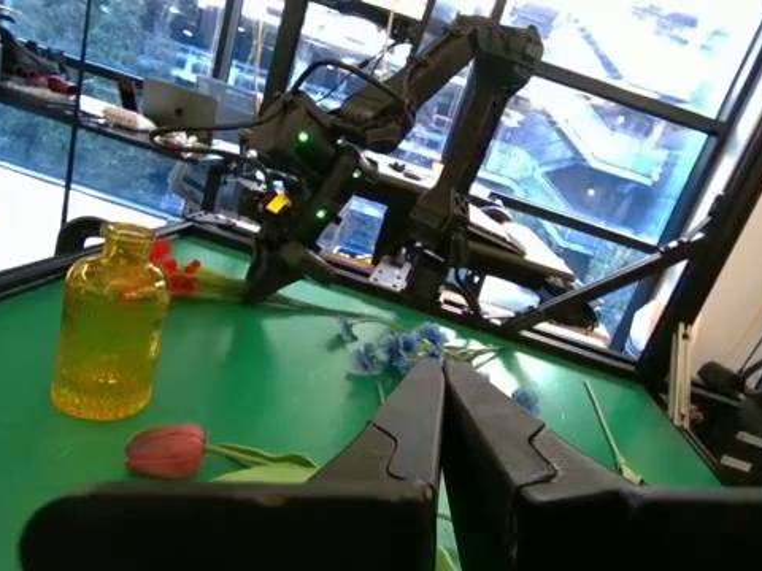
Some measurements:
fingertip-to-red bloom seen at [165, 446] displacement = 15.3 cm left, 14.4 cm down and 17.0 cm forward
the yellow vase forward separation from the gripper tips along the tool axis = 21.1 cm
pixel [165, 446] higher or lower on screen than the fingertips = lower
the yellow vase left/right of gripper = left
